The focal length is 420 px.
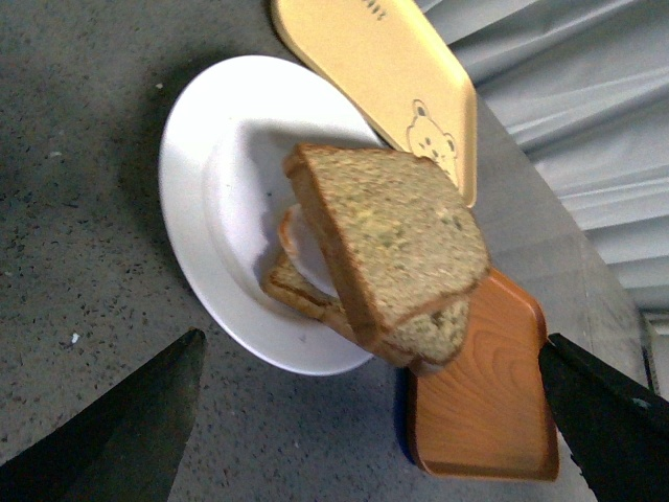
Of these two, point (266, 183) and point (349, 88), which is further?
point (349, 88)

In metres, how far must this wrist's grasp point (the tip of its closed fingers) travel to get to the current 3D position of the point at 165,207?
0.133

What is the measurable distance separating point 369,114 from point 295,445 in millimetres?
276

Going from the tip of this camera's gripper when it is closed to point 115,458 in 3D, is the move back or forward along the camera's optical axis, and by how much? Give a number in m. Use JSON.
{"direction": "back", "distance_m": 0.036}

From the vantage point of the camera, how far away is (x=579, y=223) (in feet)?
2.806

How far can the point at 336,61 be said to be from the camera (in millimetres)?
362

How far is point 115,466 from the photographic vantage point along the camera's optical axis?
66 millimetres

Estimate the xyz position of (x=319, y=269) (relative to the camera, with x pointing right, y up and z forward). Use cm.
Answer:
(-0.9, -0.7, 25.0)

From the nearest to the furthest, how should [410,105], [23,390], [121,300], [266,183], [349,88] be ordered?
[23,390], [121,300], [266,183], [349,88], [410,105]

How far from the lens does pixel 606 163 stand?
0.671m

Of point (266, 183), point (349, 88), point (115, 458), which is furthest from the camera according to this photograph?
point (349, 88)

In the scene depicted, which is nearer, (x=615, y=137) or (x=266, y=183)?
(x=266, y=183)

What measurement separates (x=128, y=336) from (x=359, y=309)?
0.110 m

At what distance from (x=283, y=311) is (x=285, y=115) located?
0.422ft

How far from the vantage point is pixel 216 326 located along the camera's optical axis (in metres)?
0.222

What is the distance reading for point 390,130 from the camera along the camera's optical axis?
1.317ft

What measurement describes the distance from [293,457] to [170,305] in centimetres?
11.2

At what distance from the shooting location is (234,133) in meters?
0.246

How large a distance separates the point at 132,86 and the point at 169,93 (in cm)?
2.1

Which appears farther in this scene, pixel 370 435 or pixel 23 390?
pixel 370 435

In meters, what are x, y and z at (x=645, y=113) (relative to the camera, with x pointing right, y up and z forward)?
(0.454, 0.209, 0.603)

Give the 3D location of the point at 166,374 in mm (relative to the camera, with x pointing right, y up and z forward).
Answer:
(-33, -23, 81)

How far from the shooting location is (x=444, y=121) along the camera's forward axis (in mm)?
503

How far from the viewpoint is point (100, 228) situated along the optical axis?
0.191 metres

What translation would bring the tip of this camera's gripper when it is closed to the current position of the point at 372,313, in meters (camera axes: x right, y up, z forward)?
(0.011, -0.007, 0.110)

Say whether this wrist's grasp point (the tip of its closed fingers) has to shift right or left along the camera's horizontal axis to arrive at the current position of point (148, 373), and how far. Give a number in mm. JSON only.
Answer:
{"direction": "left", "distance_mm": 45}

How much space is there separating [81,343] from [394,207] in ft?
0.591
